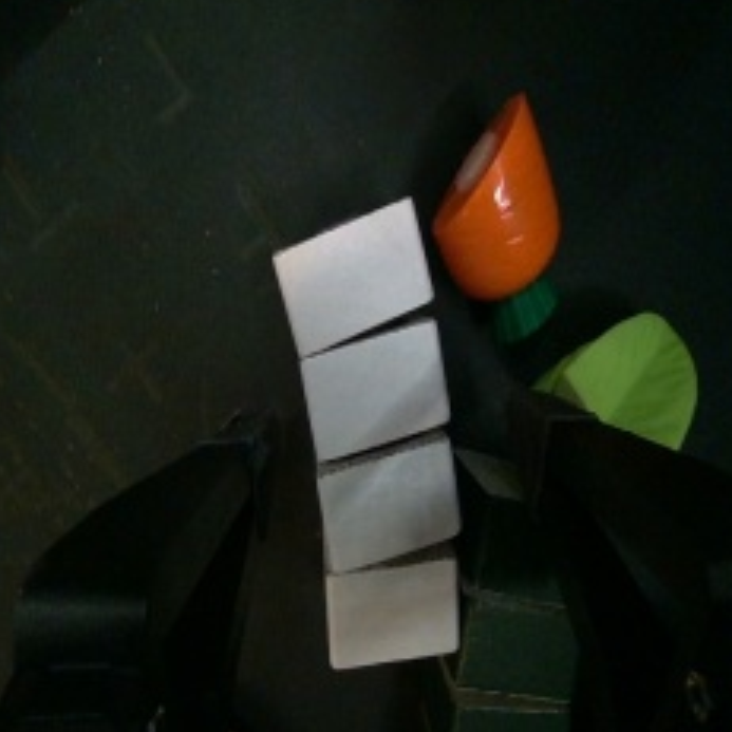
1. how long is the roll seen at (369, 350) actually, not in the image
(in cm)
Probably 3.6 centimetres.
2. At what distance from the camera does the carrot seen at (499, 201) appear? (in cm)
Looks like 14.0 centimetres.
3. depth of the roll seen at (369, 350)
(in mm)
The camera is 134 millimetres from the roll seen at (369, 350).
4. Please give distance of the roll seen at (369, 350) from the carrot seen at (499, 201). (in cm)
Roughly 4.8 centimetres.
